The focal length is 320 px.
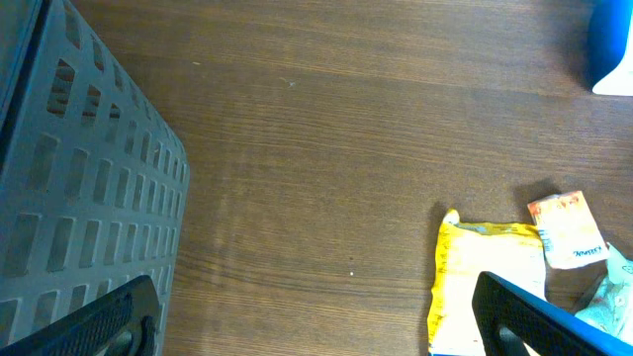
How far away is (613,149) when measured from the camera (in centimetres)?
39.1

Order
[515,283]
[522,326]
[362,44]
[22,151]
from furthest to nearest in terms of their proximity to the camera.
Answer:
[362,44] → [515,283] → [22,151] → [522,326]

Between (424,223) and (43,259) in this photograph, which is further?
(424,223)

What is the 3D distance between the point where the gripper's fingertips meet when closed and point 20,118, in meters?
0.144

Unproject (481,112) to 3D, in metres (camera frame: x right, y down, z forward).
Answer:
(0.207, -0.084, 0.402)

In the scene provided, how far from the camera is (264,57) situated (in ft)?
1.373

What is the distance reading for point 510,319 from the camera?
0.255ft

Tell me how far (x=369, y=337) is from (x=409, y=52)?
1.154 feet

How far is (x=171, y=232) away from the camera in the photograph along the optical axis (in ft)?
1.121

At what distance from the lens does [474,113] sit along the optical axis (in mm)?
402

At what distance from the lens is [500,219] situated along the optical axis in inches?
14.70

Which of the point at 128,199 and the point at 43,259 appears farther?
the point at 128,199

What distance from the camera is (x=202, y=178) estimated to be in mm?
385

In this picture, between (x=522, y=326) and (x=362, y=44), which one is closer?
(x=522, y=326)

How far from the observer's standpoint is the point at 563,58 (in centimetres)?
41.7

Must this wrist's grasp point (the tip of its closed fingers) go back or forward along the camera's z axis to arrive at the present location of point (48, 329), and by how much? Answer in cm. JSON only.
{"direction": "back", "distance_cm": 3.2}

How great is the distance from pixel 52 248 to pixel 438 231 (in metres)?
0.346

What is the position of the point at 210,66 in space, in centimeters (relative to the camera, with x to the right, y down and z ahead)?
(-13.9, -14.6, 41.6)

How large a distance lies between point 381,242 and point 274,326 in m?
0.150

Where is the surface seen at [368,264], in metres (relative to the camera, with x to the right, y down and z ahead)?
(0.058, 0.097, 0.363)

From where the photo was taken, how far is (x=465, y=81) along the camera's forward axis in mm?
411

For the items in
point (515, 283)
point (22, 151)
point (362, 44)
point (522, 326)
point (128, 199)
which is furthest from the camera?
point (362, 44)

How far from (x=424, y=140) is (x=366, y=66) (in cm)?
12.2

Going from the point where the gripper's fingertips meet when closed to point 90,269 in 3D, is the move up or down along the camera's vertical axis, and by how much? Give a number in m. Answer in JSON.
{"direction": "down", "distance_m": 0.023}

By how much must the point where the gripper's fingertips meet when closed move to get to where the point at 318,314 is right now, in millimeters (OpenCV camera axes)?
(3, 116, 257)

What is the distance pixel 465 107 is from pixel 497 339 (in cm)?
37.4

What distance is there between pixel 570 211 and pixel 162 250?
1.422 ft
